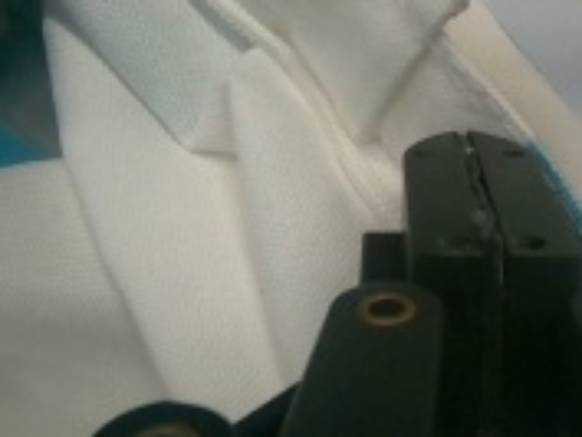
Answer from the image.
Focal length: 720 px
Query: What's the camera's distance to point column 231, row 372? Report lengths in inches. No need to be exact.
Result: 5
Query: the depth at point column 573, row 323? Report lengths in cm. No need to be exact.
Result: 7
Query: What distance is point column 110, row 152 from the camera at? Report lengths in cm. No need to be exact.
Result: 15
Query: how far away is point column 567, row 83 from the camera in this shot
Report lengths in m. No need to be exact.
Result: 0.17
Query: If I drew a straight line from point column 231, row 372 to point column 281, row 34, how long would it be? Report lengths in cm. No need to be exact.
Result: 7
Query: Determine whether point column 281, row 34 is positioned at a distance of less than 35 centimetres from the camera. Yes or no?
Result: Yes.
